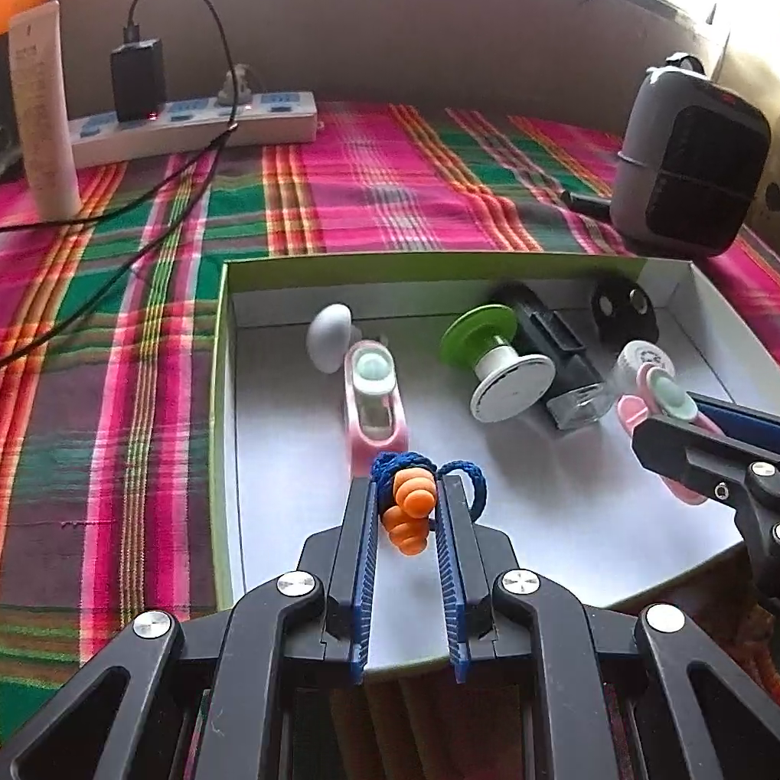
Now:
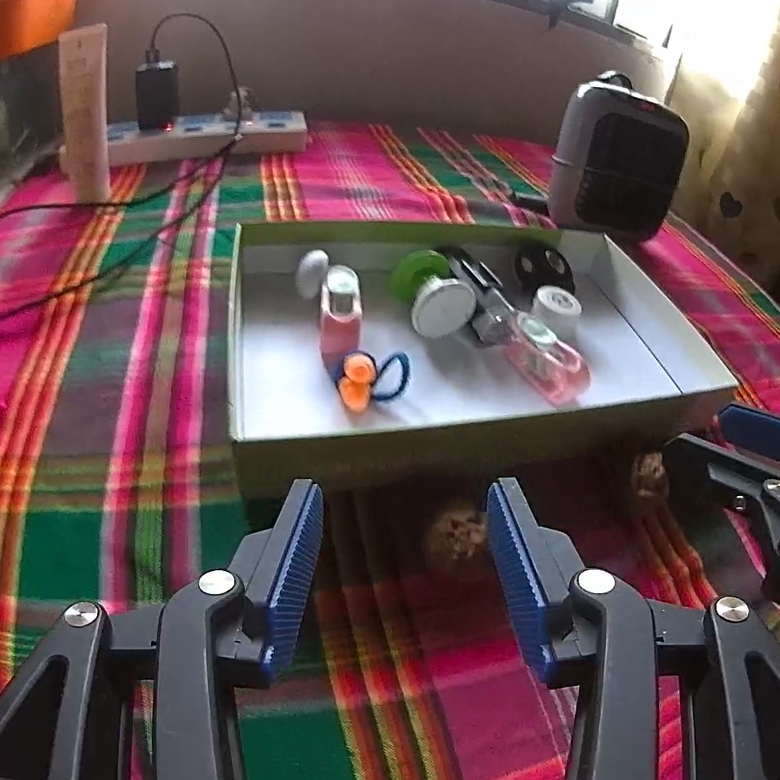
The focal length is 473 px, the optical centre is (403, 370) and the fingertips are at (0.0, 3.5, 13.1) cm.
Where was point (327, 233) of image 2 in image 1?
[348, 269]
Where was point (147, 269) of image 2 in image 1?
[115, 316]
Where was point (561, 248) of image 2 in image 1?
[642, 280]
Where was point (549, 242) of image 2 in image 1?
[629, 272]
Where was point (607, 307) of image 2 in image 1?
[691, 353]
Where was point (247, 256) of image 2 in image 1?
[239, 308]
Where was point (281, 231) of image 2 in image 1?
[286, 269]
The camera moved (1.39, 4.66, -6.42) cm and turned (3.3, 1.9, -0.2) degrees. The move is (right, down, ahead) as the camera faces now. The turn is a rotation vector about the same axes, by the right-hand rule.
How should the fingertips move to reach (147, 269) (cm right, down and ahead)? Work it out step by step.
Match in image 1: (115, 316)
Lens distortion: too large to triangulate
Depth by eye: about 25.0 cm
Right of the camera: about -15.5 cm
Down from the camera: about -6.1 cm
From the fingertips = (right, down, depth) - fingertips = (-15.5, -6.1, 25.0) - (0.0, 3.5, 13.1) = (-15.5, -9.6, 11.9) cm
Would closing now pinch that exact spot? no
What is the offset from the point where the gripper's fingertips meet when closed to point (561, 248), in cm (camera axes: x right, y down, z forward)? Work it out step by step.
Match in image 1: (642, 280)
Lens distortion: noticeable, but triangulation still works here
With the camera's turn undone = (642, 280) rotated by (-3.3, -1.9, 0.2) degrees = (621, 310)
Parallax in y = 310 - 248 = 62 px
Pixels from centre = 310 - 370 = -60 px
Depth = (focal length * move down - pixels from centre * move ahead) / parallax = (473 * 4.66 - (-60) * (-6.42)) / 62 = (2204.18 - 385.2) / 62 = 1818.98 / 62 = 29.3 cm
Right of the camera: about 10.5 cm
Down from the camera: about -8.1 cm
From the fingertips = (right, down, depth) - fingertips = (10.5, -8.1, 29.3) - (0.0, 3.5, 13.1) = (10.5, -11.6, 16.2) cm
Would closing now pinch that exact spot? no
